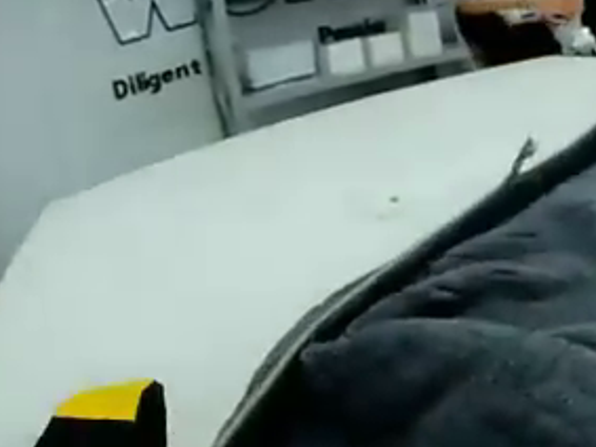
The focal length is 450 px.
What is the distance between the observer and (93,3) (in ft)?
6.93

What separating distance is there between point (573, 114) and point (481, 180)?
11.07 inches

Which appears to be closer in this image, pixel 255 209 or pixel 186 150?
pixel 255 209

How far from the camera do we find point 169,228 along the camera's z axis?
1.733 feet

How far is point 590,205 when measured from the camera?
263mm

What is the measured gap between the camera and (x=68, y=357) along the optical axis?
31.9 centimetres

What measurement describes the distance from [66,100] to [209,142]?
912 millimetres

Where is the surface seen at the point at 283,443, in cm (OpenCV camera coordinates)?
(-1.1, 9.5, 17.9)

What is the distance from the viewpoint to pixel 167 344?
1.008ft

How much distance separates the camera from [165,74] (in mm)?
2398

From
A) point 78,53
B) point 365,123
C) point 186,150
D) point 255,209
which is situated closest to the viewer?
point 255,209

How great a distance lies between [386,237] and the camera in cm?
37.0

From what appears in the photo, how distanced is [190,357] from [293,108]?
2.48 meters

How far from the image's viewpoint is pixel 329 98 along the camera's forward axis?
2.72 meters

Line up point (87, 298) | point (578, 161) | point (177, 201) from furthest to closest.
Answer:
1. point (177, 201)
2. point (87, 298)
3. point (578, 161)

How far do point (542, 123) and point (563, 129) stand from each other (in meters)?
0.05

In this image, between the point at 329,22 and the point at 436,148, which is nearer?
the point at 436,148

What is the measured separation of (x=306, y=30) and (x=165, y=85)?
3.054 feet

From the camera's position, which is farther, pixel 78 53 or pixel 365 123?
pixel 78 53

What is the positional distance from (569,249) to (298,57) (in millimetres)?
2303

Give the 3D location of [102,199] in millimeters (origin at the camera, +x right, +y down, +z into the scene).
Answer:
(-367, -37, 772)

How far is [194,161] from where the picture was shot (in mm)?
841

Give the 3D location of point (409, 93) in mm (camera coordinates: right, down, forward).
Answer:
(254, -303, 990)
